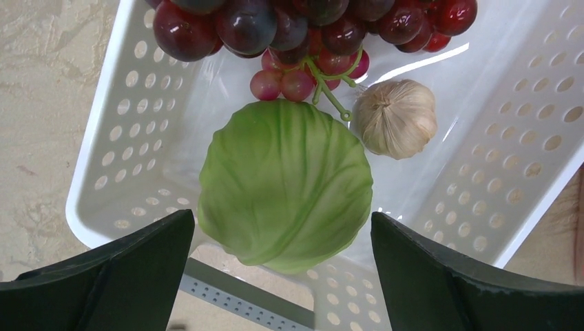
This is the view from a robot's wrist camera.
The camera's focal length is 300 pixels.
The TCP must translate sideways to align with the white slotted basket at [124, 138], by 87 mm left.
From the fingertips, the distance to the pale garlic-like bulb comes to 85 mm.
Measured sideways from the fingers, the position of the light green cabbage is 3 mm right.
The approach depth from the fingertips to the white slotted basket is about 39 mm.
